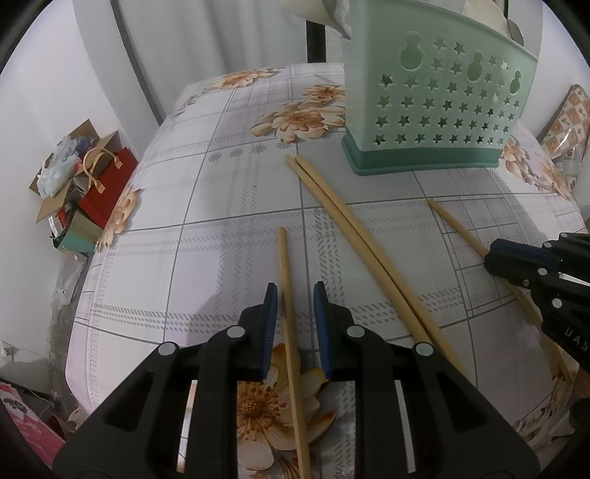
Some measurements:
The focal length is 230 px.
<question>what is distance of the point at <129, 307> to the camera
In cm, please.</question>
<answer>~13.7 cm</answer>
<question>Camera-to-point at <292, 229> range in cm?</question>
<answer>~15.9 cm</answer>
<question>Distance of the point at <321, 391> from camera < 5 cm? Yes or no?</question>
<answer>no</answer>
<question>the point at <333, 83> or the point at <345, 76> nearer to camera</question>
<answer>the point at <345, 76></answer>
